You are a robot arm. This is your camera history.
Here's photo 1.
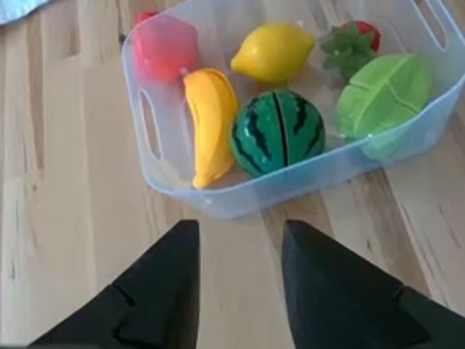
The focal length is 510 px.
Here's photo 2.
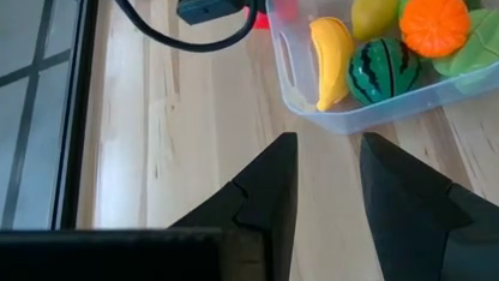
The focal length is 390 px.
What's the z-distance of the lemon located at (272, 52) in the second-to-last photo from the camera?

35.7 centimeters

